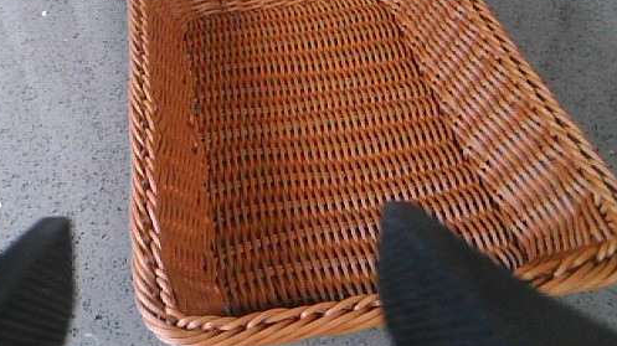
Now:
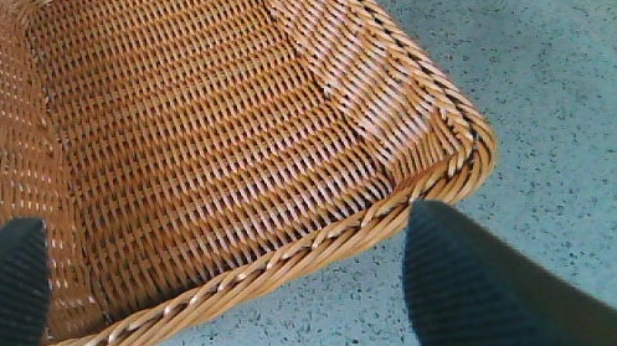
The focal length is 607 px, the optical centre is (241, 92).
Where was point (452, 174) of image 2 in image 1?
[601, 259]
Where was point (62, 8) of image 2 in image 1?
[220, 21]
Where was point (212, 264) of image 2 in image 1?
[333, 288]
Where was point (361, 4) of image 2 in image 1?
[524, 77]
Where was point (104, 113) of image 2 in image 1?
[246, 124]
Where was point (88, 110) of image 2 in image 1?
[232, 119]
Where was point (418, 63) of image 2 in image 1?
[578, 146]
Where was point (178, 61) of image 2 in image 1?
[321, 92]
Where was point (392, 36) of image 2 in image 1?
[553, 114]
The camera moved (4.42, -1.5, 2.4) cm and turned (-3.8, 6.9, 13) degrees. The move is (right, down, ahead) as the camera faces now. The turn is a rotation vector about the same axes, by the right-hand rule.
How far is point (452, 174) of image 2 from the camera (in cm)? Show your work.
In image 1: (601, 259)
Lens distortion: small
With the camera's turn undone = (601, 259) rotated by (3.8, -6.9, -13) degrees = (527, 137)
Disparity in x = 527 - 452 = 75 px
Pixels from centre = 527 - 241 = 286 px
Depth = (focal length * move right - pixels from centre * move ahead) / disparity = (607 * 4.42 - 286 * 2.4) / 75 = (2682.94 - 686.4) / 75 = 1996.54 / 75 = 26.6 cm
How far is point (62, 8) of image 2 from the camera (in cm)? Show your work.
In image 1: (220, 21)
Lens distortion: small
With the camera's turn undone = (220, 21) rotated by (3.8, -6.9, -13) degrees = (126, -6)
Disparity in x = 126 - 62 = 64 px
Pixels from centre = 126 - 241 = -115 px
Depth = (focal length * move right - pixels from centre * move ahead) / disparity = (607 * 4.42 - (-115) * 2.4) / 64 = (2682.94 - (-276)) / 64 = 2958.94 / 64 = 46.2 cm
